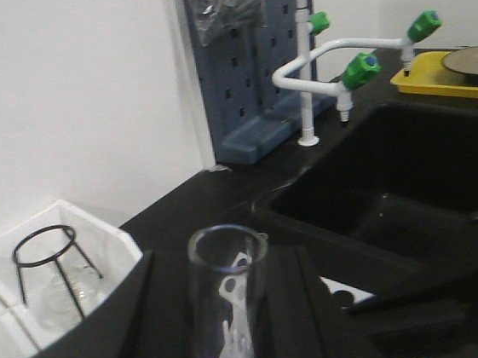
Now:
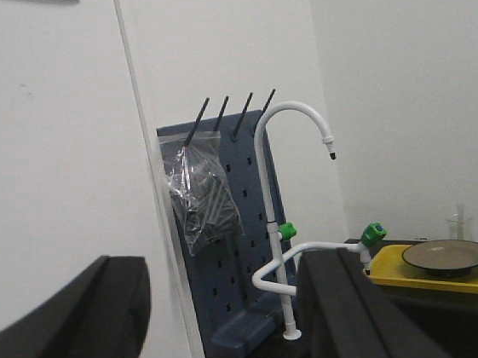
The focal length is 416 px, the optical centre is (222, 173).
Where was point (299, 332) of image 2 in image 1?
[316, 139]
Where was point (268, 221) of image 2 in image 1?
[298, 7]
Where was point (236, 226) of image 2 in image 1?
[257, 13]
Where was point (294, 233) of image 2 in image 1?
[327, 25]
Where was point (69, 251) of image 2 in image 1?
[51, 28]
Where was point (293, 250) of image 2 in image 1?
[323, 47]
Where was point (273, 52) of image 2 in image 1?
out of view
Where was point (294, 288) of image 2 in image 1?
[323, 86]
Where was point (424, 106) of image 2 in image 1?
out of view
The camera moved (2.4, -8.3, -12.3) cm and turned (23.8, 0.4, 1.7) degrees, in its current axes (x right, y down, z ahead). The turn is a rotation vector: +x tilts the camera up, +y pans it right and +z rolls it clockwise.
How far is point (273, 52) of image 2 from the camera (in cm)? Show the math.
Same point in image 1: out of view, so can't triangulate
Depth by eye ≈ 132.3 cm
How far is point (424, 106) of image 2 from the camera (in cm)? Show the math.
Same point in image 1: out of view, so can't triangulate
Depth by eye ≈ 131.7 cm
